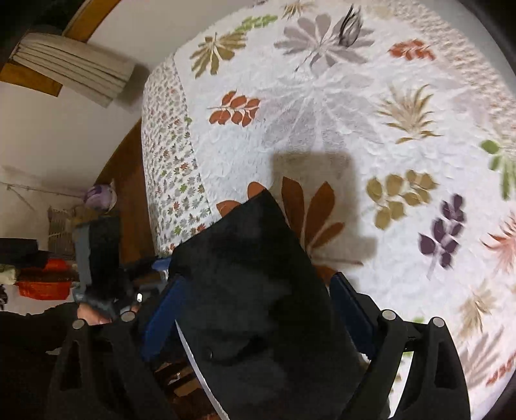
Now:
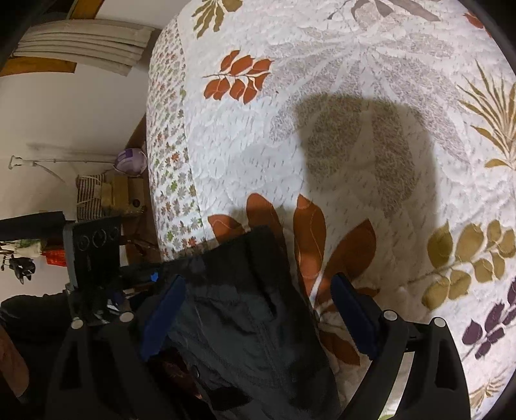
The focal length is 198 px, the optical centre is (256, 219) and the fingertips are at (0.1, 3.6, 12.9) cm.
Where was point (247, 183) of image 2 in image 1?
[247, 176]
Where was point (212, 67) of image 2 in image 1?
[215, 101]
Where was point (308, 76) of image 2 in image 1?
[283, 109]
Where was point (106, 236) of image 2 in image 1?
[114, 235]
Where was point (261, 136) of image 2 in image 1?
[255, 146]
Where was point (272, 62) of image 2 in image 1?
[260, 100]
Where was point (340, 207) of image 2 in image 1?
[309, 179]
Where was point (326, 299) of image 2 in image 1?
[312, 238]
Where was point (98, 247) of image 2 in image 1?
[108, 244]
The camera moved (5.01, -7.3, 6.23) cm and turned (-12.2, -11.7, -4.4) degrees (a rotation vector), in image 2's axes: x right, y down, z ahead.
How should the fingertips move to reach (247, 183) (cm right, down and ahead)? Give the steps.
In image 1: (247, 176)
Lens distortion: small
Corrected for the turn = (247, 176) rotated by (12.2, 11.7, 4.4) degrees = (294, 129)
Shift in y = 129 - 183 = -54 px
Pixels from centre = 129 - 219 = -90 px
Depth = (focal length * move down - pixels from centre * move ahead) / shift = (198 * (-7.3) - (-90) * 6.23) / (-54) = (-1445.4 - (-560.7)) / (-54) = -884.7 / (-54) = 16.4 cm
Right of the camera = (x - centre x) * depth / focal length = (247 - 256) * 16.4 / 198 = -0.7 cm
Down from the camera = (y - centre y) * depth / focal length = (183 - 219) * 16.4 / 198 = -3.0 cm
Offset = (right, down, depth) - fingertips = (-0.7, -3.0, 16.4) - (0.1, 3.6, 12.9) = (-0.8, -6.6, 3.5) cm
Between the fingers? no
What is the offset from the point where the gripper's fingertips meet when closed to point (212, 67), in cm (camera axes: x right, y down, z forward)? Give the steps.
In image 1: (215, 101)
Lens distortion: significant, but it mostly cancels in the depth
Corrected for the turn = (215, 101) rotated by (12.2, 11.7, 4.4) degrees = (265, 36)
Shift in x = 265 - 212 = 53 px
Pixels from centre = 265 - 256 = 9 px
Depth = (focal length * move right - pixels from centre * move ahead) / shift = (198 * 5.01 - 9 * 6.23) / 53 = (991.98 - 56.07) / 53 = 935.91 / 53 = 17.7 cm
Right of the camera ≈ -5.2 cm
Down from the camera ≈ -17.8 cm
Offset = (right, down, depth) - fingertips = (-5.2, -17.8, 17.7) - (0.1, 3.6, 12.9) = (-5.3, -21.4, 4.8) cm
Between the fingers? no
